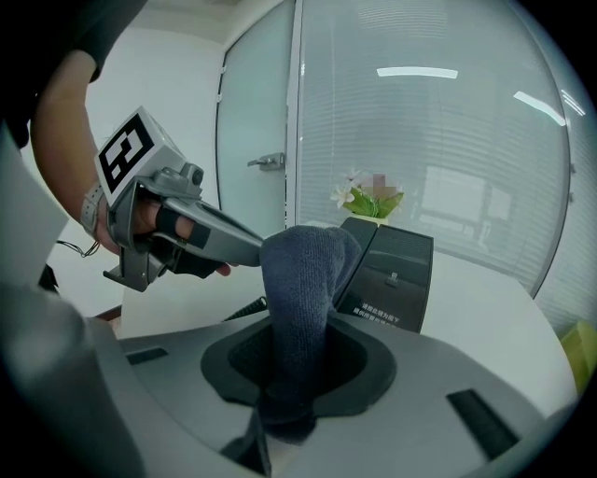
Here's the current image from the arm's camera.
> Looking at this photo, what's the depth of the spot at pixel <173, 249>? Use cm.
12.7 cm.
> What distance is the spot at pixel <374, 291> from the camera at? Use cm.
11.6 cm.
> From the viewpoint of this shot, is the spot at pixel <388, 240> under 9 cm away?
No.
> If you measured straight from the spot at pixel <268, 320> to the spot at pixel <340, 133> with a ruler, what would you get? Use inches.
23.0 in.
